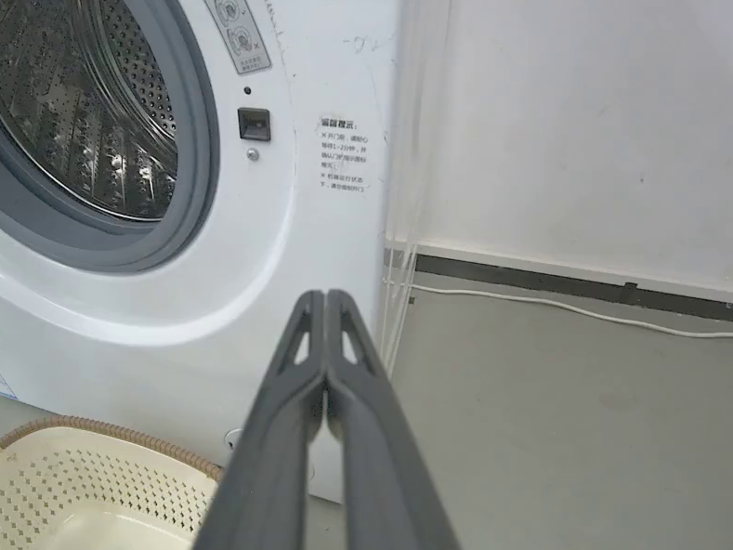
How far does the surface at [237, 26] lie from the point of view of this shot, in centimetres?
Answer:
27.2 centimeters
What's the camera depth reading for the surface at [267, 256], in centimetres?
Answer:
36.4 centimeters
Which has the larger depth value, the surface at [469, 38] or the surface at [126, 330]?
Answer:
the surface at [469, 38]
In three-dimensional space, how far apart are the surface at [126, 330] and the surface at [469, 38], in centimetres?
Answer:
64.4 centimeters
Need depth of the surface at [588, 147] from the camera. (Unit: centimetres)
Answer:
77.2 centimeters
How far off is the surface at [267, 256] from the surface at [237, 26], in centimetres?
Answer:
16.6 centimeters
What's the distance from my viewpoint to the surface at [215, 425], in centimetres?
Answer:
51.4 centimeters
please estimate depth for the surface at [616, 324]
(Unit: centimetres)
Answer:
87.3 centimeters
